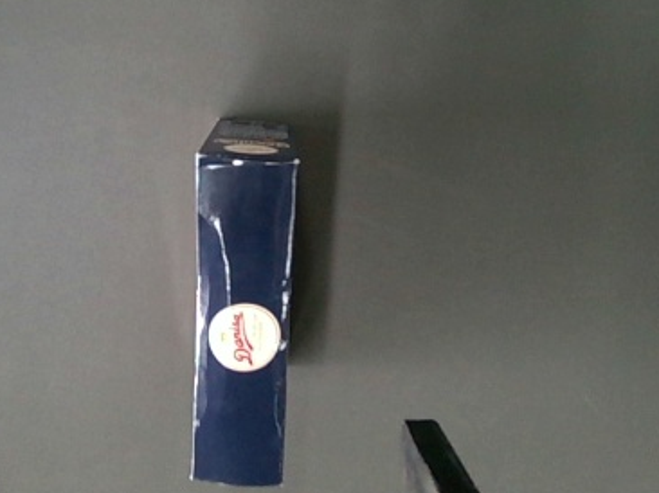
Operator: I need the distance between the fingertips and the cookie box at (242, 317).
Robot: 12.1 cm.
